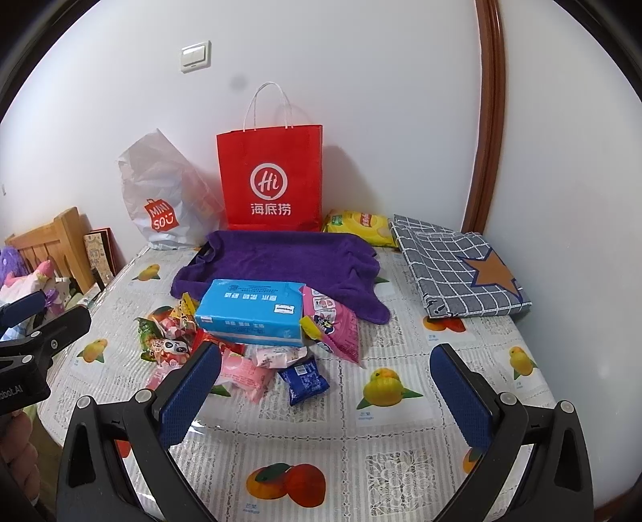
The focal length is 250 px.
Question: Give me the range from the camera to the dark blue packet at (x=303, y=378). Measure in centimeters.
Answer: 28.0 centimeters

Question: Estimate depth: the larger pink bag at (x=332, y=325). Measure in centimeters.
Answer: 30.7 centimeters

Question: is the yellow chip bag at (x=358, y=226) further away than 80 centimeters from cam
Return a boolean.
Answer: False

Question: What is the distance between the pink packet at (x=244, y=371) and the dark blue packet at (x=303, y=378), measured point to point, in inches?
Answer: 2.8 inches

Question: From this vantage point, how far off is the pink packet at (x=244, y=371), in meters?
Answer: 0.272 meters

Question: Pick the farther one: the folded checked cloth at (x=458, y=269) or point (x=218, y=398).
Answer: The folded checked cloth at (x=458, y=269)

